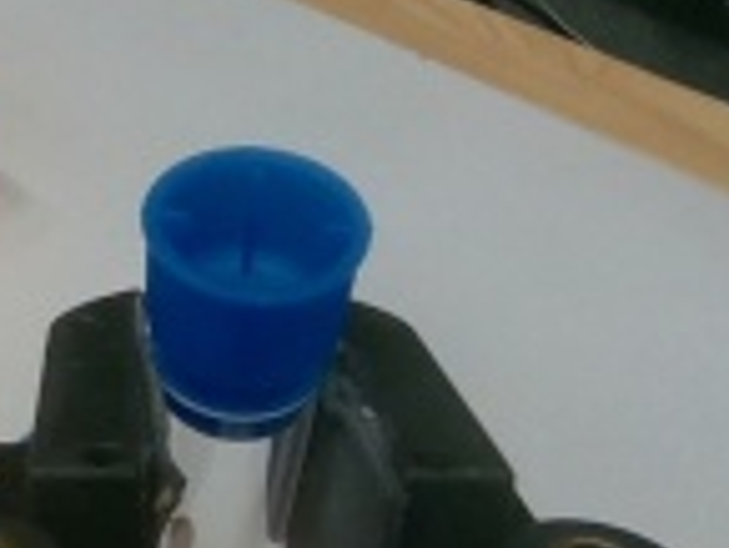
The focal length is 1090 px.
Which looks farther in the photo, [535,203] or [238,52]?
[238,52]

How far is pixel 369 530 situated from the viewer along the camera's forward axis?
3.16 inches

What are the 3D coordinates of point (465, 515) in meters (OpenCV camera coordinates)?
(0.007, 0.017, 0.078)

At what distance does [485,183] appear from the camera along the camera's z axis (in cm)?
41.7

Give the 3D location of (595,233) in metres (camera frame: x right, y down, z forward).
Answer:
(0.076, -0.013, 0.403)

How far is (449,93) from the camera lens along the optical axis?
462 millimetres

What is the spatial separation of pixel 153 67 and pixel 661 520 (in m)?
0.261

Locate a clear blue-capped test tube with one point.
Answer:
[243,409]

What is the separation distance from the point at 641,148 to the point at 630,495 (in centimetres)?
20.9

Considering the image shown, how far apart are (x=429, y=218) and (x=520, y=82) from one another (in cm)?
14.3

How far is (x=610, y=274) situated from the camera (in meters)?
0.387

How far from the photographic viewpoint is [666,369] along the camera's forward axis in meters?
0.355

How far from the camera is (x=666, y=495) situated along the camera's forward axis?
316 millimetres

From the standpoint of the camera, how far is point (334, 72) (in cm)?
46.2

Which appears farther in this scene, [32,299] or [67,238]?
[67,238]

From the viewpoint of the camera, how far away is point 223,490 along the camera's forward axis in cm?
8.5

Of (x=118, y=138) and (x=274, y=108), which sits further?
(x=274, y=108)

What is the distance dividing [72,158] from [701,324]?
21.7cm
